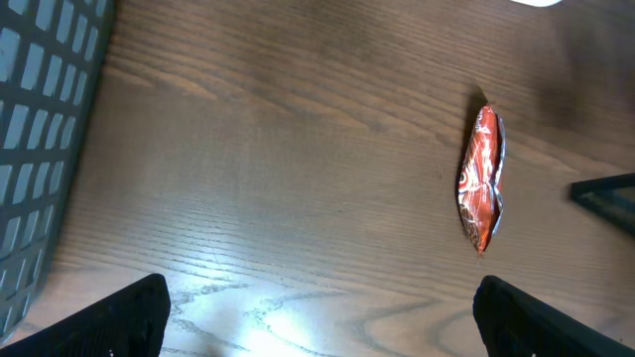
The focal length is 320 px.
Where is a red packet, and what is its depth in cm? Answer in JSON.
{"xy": [479, 179], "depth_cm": 36.3}
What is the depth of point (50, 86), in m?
0.22
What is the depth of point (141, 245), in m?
0.31
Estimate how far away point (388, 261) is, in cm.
36.7
